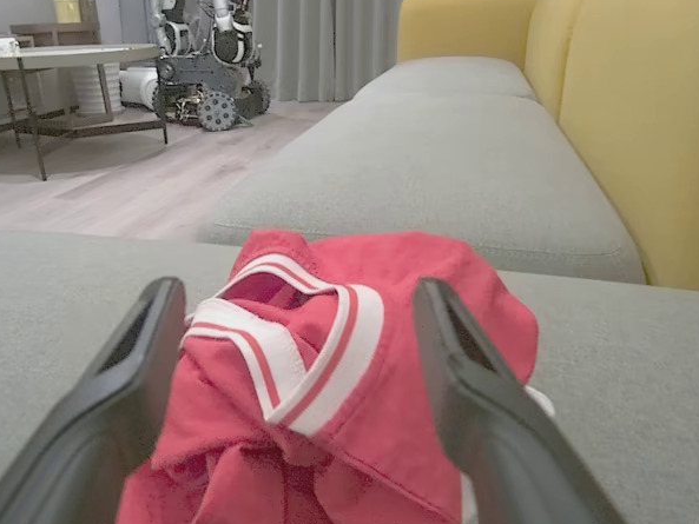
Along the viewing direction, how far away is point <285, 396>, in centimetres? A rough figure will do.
22 cm.

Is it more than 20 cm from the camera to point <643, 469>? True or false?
True.

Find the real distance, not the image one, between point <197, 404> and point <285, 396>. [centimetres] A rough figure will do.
4 cm.

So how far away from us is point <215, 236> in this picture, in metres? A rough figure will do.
0.74 m.

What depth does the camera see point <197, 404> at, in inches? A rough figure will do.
9 in.

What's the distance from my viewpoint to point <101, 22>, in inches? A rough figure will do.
143 in.

